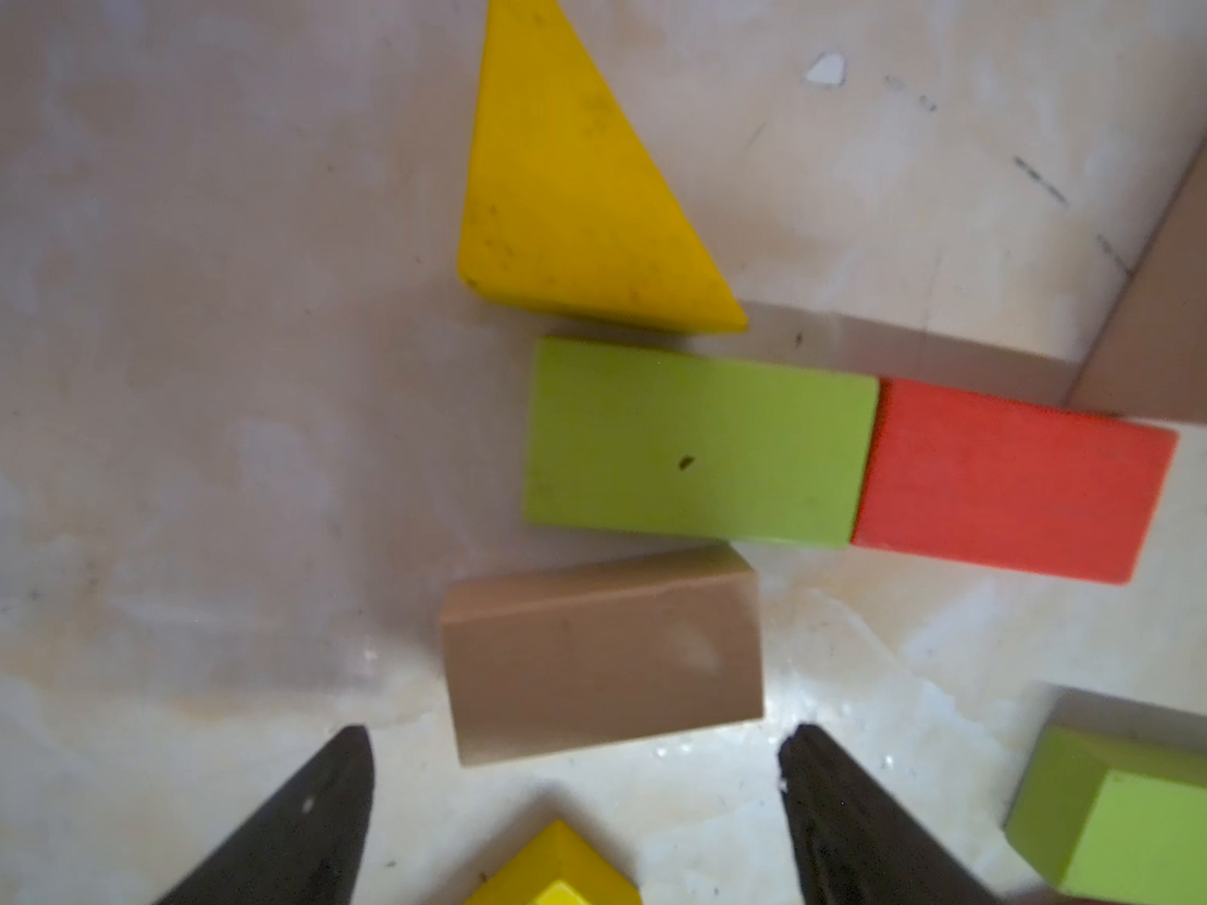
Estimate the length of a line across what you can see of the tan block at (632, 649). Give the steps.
True size ≈ 5.9 cm
Edge pixels: (445, 676), (760, 631)
Apparent size = √((760 - 445)² + (676 - 631)²) = 318 px
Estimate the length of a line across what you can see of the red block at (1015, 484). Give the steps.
True size ≈ 2.9 cm
Edge pixels: (1000, 568), (1031, 404)
Apparent size = √((1031 - 1000)² + (568 - 404)²) = 167 px
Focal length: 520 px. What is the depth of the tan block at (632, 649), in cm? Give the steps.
Depth = focal length × true size / apparent size = 520 × 5.9 / 318 = 9.6 cm
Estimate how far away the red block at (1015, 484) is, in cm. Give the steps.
Depth = focal length × true size / apparent size = 520 × 2.9 / 167 = 9.0 cm
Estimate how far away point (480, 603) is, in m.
0.097
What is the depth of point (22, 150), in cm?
8.9
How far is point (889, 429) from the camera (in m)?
0.093
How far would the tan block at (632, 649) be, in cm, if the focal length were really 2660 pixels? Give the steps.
Depth = focal length × true size / apparent size = 2660 × 5.9 / 318 = 49.4 cm
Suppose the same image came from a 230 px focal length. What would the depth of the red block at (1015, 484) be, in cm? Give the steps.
Depth = focal length × true size / apparent size = 230 × 2.9 / 167 = 4.0 cm
